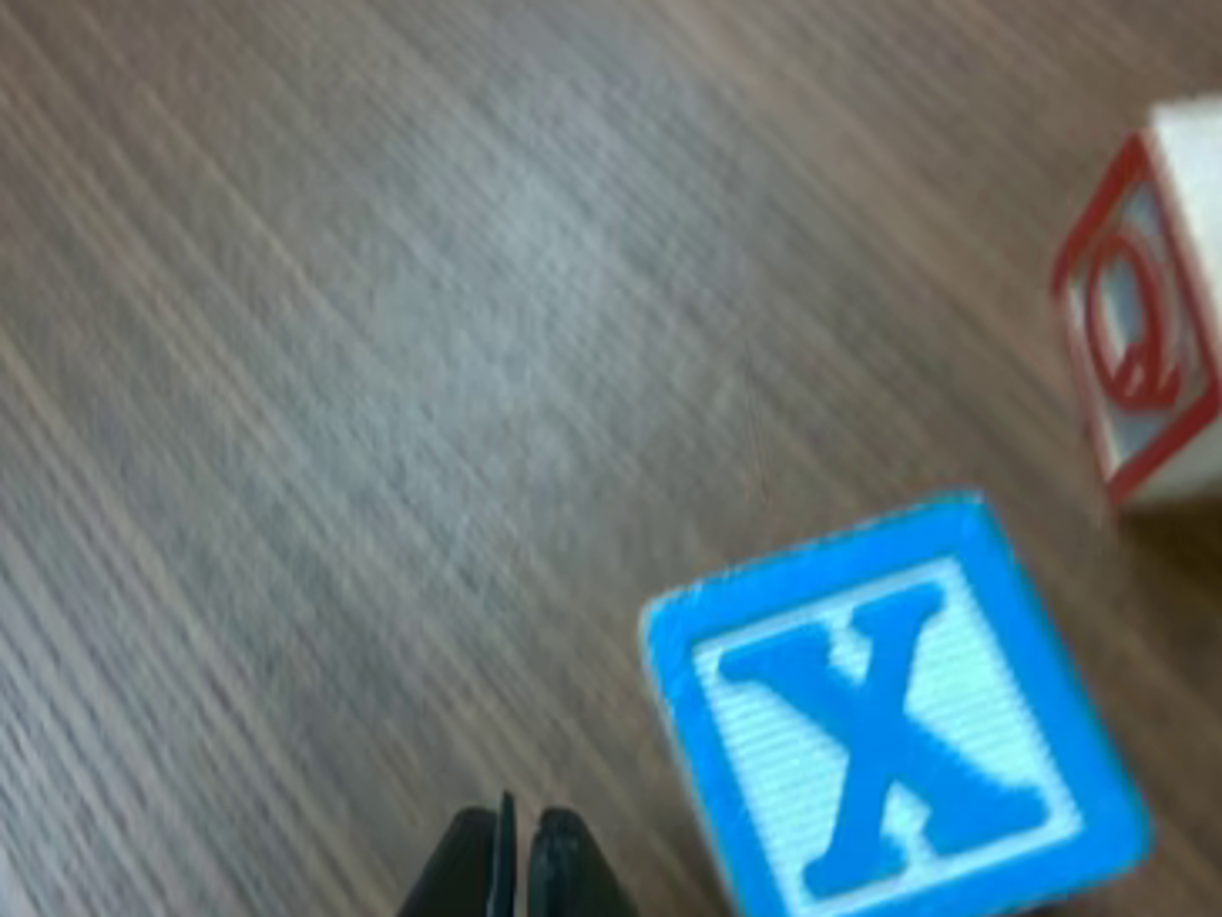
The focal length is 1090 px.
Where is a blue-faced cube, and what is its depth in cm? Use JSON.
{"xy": [914, 794], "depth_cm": 8.1}
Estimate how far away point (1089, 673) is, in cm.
11.0
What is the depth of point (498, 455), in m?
0.13
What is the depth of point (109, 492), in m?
0.13
